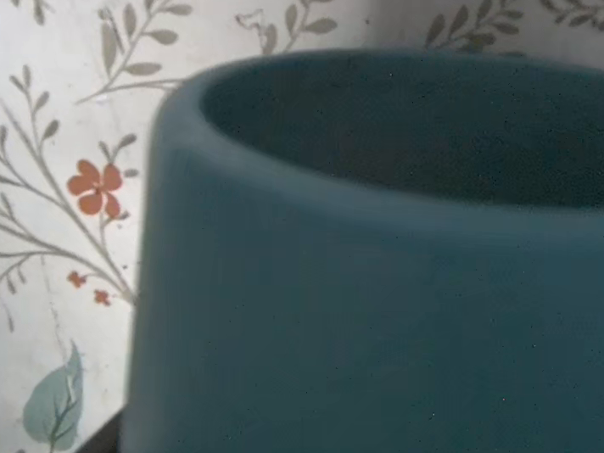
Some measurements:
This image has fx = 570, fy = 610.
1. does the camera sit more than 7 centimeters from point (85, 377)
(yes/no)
yes
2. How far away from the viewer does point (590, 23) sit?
Point (590, 23) appears at a camera distance of 9 centimeters.
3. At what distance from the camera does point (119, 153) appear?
In this image, the depth of point (119, 153) is roughly 13 centimeters.
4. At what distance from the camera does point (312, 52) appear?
From where the picture was taken, point (312, 52) is about 10 centimeters away.
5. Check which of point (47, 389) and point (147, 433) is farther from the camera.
Of point (47, 389) and point (147, 433), the one with the larger depth is point (47, 389).
